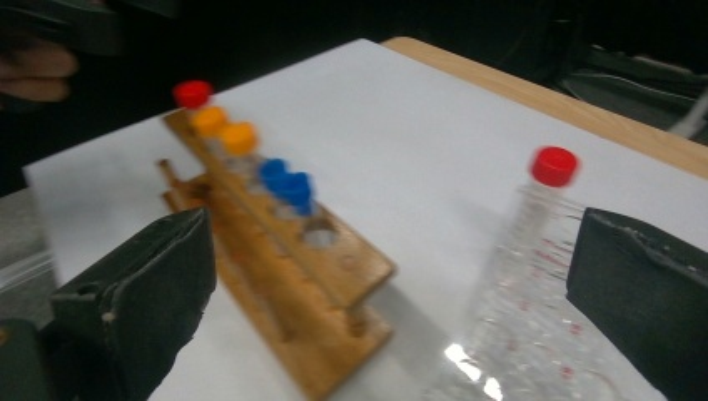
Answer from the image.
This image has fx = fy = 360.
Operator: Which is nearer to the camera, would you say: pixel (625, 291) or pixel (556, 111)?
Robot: pixel (625, 291)
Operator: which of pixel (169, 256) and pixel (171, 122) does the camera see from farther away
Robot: pixel (171, 122)
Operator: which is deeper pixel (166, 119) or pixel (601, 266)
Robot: pixel (166, 119)
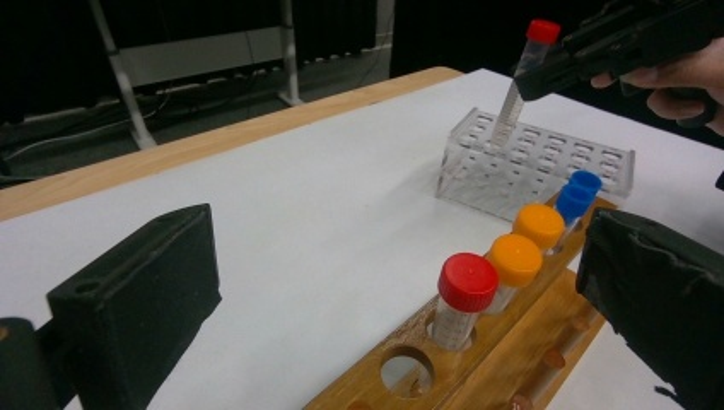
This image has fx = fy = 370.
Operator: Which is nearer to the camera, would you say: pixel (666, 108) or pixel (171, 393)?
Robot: pixel (171, 393)
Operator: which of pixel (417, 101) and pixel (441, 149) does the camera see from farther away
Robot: pixel (417, 101)
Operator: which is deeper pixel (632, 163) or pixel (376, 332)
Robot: pixel (632, 163)
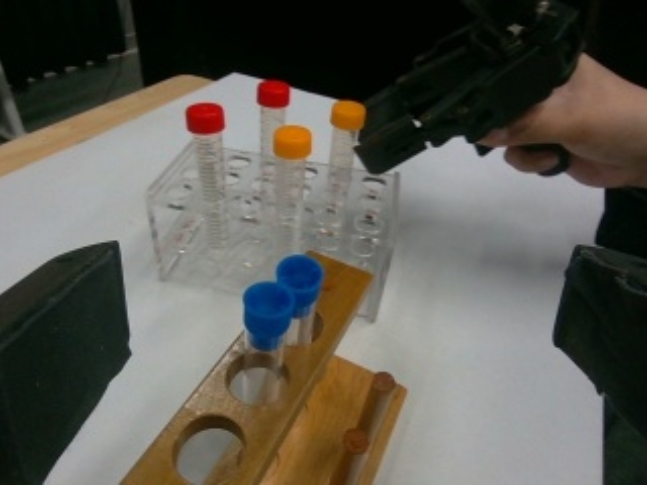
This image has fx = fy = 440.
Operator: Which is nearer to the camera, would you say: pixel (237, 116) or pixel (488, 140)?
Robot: pixel (488, 140)
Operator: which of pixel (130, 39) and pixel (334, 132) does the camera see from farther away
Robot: pixel (130, 39)
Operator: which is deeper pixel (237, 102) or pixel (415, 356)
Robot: pixel (237, 102)
